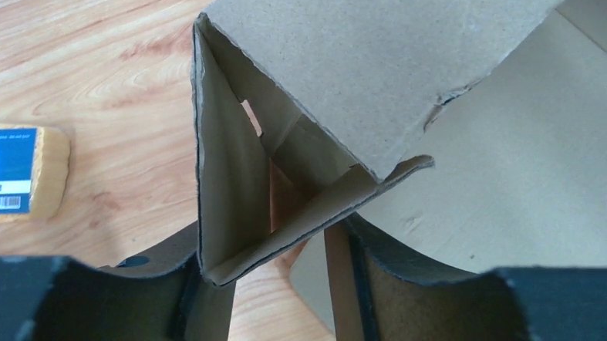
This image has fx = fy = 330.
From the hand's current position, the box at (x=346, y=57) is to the right.
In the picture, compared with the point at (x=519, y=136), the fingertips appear lower.
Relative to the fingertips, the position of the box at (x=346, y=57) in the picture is higher.
